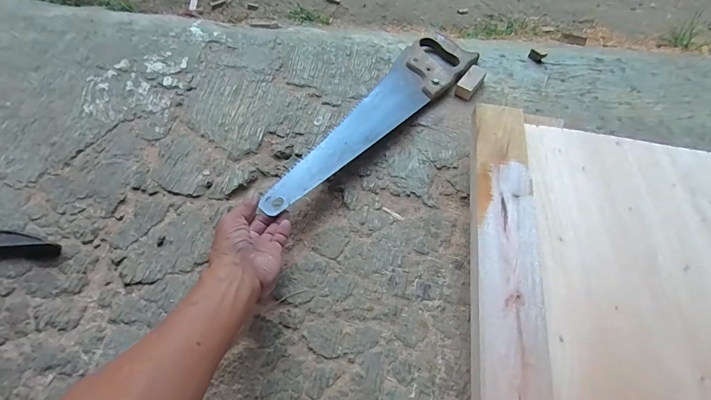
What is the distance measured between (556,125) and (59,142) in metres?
0.801

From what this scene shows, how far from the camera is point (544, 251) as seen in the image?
1.587 feet

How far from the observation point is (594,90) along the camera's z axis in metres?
0.725

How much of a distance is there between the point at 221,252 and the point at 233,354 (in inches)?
6.00

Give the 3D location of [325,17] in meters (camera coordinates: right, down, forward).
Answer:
(-0.077, -0.475, 0.998)

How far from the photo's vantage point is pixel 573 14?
1036 millimetres

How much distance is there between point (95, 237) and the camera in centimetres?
56.0

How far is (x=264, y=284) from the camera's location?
0.422 m

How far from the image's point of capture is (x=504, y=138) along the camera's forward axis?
21.28 inches

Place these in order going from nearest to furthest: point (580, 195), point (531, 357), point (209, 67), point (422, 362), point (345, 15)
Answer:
point (531, 357)
point (422, 362)
point (580, 195)
point (209, 67)
point (345, 15)

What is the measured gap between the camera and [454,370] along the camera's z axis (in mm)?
477

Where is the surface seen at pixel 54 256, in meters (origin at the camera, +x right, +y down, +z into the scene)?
(-0.423, 0.080, 0.539)

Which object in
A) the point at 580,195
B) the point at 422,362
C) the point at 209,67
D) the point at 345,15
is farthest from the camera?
the point at 345,15

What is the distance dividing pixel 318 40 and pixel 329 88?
0.145 metres

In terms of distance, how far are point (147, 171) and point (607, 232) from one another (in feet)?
2.214

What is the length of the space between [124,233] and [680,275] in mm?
747

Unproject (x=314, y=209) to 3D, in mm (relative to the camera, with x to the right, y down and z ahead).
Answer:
(-64, 15, 606)

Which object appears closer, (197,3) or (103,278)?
(103,278)

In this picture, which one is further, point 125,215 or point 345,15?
point 345,15

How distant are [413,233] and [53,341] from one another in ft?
1.630

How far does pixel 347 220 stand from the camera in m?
0.585

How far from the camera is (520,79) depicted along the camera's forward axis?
735mm

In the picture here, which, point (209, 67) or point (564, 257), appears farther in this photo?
point (209, 67)
